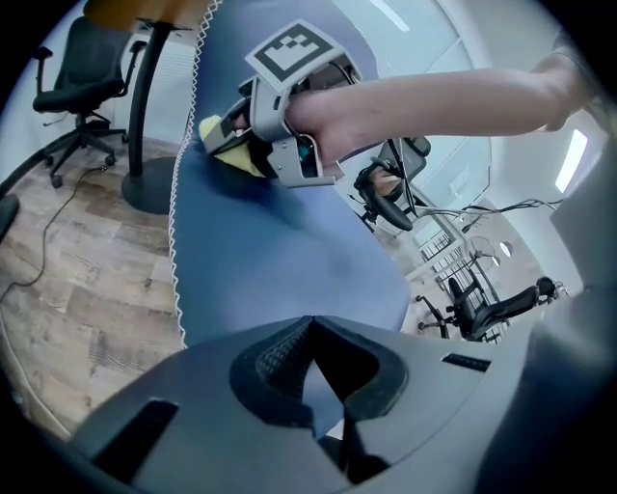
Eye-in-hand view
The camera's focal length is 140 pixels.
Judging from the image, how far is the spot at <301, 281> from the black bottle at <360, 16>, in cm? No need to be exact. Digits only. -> black bottle not visible
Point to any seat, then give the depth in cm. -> <281, 261>, 15 cm
